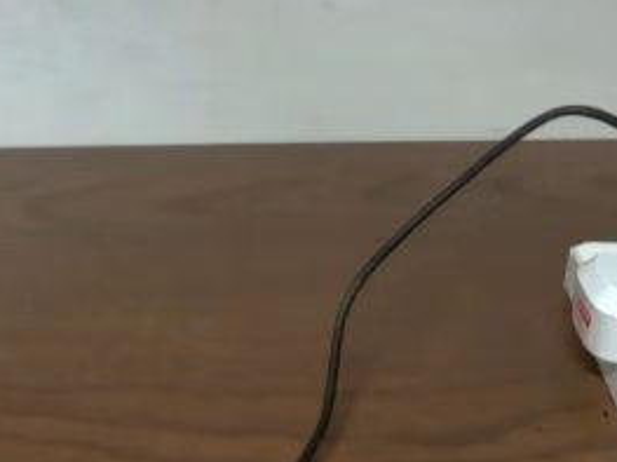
Q1. Estimate the depth separation of the spot at pixel column 512, row 165 relative to the spot at pixel column 125, row 411. I need it in centimeters.
A1. ~21.3 cm

